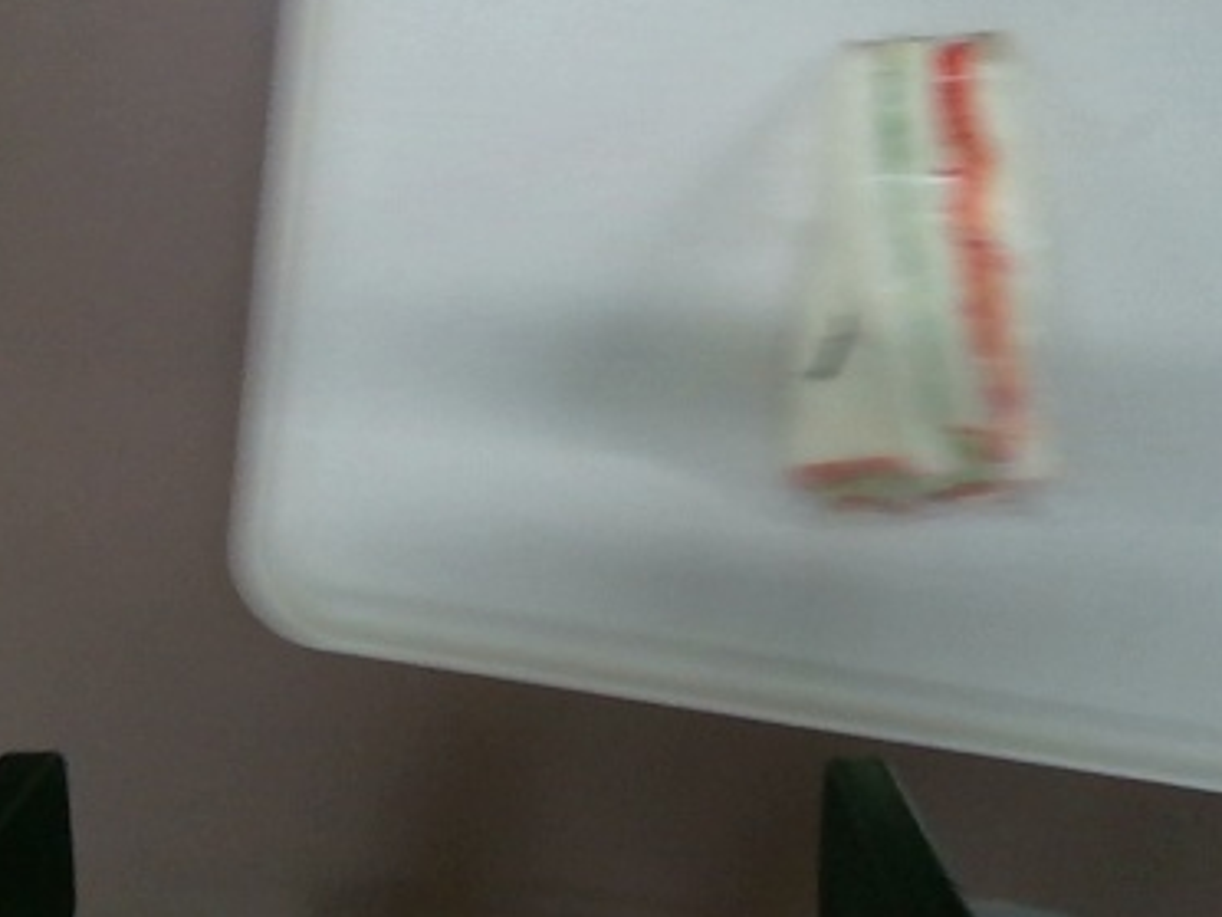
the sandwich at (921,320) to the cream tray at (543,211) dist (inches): 4.8
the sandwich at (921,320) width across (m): 0.073
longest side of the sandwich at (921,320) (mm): 146
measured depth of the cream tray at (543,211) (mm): 396
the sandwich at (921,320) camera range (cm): 39.8
